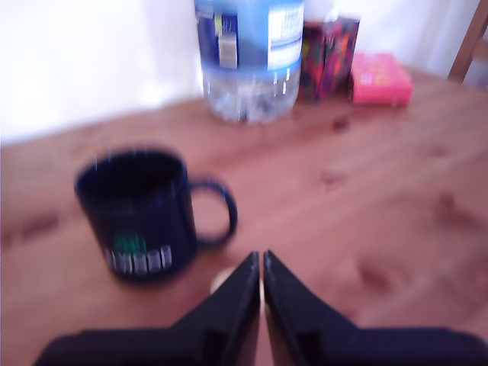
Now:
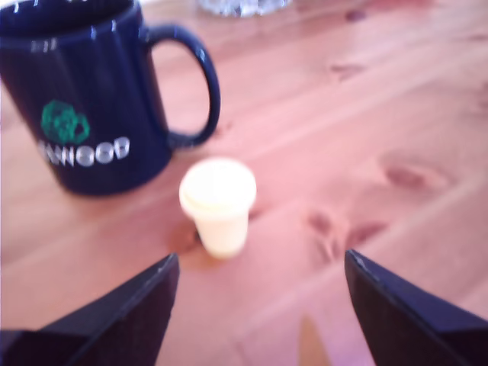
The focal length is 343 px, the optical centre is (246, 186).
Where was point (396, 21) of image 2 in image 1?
[374, 132]
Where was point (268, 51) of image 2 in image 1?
[271, 158]
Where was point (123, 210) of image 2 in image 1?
[162, 300]
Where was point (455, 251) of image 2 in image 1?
hidden
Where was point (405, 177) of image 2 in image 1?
[374, 276]
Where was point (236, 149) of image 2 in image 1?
[246, 248]
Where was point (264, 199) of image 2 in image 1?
hidden
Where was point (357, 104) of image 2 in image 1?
[339, 210]
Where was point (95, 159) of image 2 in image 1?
[146, 263]
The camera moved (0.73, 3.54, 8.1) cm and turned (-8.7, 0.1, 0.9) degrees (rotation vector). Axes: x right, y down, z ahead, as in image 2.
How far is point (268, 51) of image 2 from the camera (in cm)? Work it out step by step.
In image 1: (271, 158)
Lens distortion: small
Corrected for the turn = (271, 158) rotated by (8.7, -0.1, -0.9) degrees = (270, 104)
Parallax in y = 104 - 51 = 53 px
Pixels from centre = 104 - 186 = -82 px
Depth = (focal length * move down - pixels from centre * move ahead) / parallax = (343 * 3.54 - (-82) * 8.1) / 53 = (1214.22 - (-664.2)) / 53 = 1878.42 / 53 = 35.4 cm
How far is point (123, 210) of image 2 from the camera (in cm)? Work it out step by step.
In image 1: (162, 300)
Lens distortion: small
Corrected for the turn = (162, 300) rotated by (8.7, -0.1, -0.9) degrees = (166, 246)
Parallax in x = 166 - 123 = 43 px
Pixels from centre = 166 - 246 = -80 px
Depth = (focal length * move right - pixels from centre * move ahead) / parallax = (343 * 0.73 - (-80) * 8.1) / 43 = (250.39 - (-648)) / 43 = 898.39 / 43 = 20.9 cm
